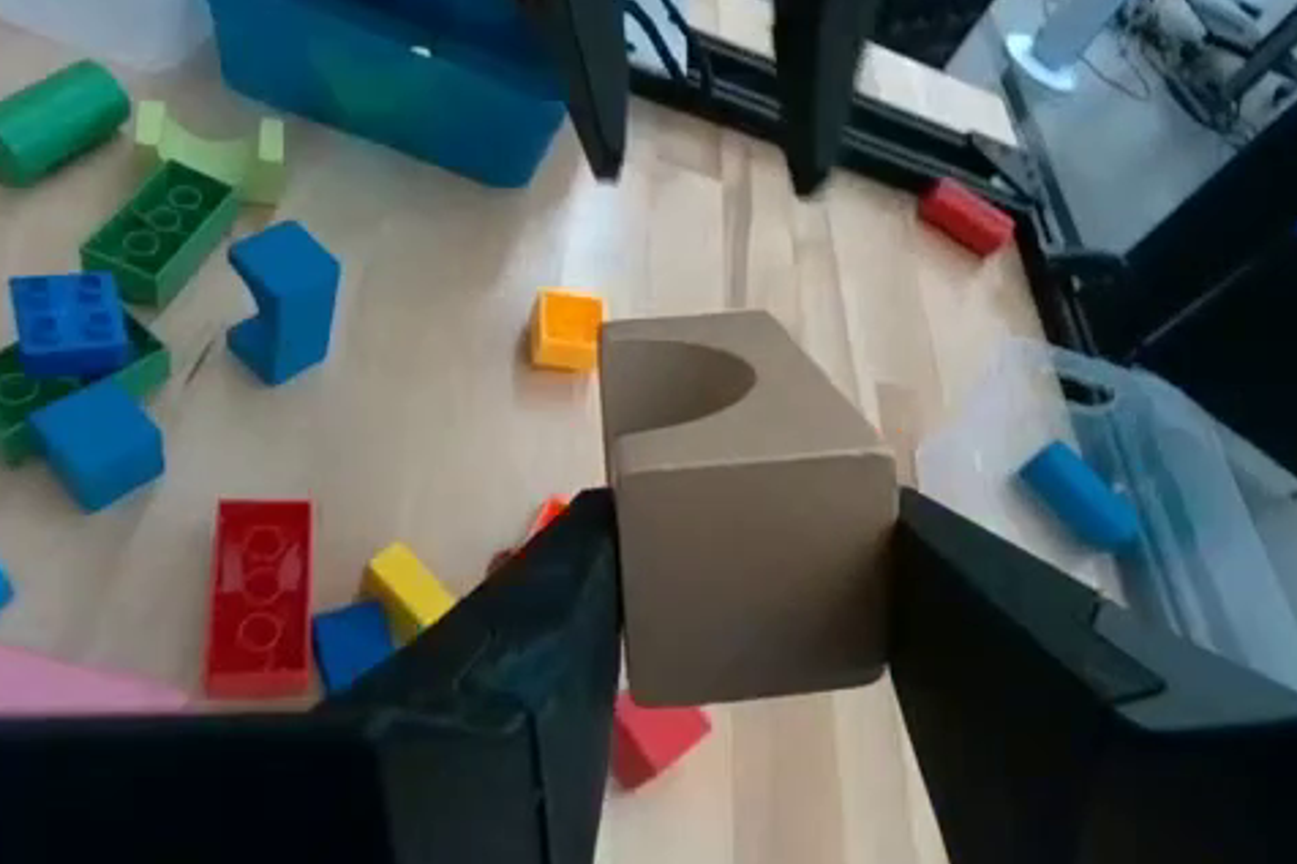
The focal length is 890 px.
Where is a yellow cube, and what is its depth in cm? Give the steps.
Position in the image: (568, 312)
Opposite edges: (558, 370), (571, 292)
Apparent size = √((571 - 558)² + (370 - 292)²) = 79 px
Actual size ≈ 3.9 cm
Distance from the camera = focal length × actual size / apparent size = 890 × 3.9 / 79 = 43.9 cm
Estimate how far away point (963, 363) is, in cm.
55.6
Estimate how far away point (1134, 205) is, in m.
3.254
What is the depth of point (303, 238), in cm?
34.3
